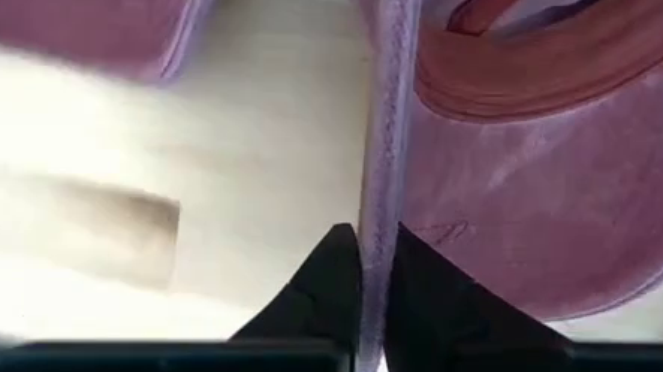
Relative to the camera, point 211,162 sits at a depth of 20.6 cm.
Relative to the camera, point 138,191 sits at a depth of 20.8 cm.
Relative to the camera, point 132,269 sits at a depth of 22.2 cm.
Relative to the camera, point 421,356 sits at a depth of 6.9 cm.
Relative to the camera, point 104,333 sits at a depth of 23.4 cm.
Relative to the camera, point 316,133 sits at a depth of 20.4 cm.
